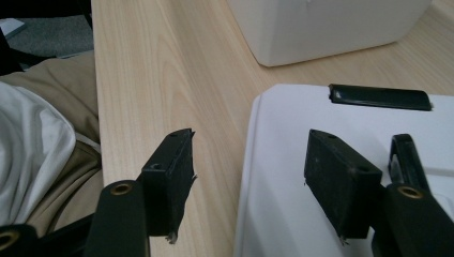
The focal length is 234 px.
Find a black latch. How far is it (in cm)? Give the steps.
Position in the image: (380, 96)
Opposite edges: (331, 94), (429, 100)
Apparent span = √((429 − 331)² + (100 − 94)²) = 98 px
True span ≈ 7.0 cm
Depth = focal length × true span / apparent span = 234 × 7.0 / 98 = 16.7 cm
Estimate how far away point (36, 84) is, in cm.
32.1
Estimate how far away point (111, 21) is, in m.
0.274
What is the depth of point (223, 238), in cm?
15.0
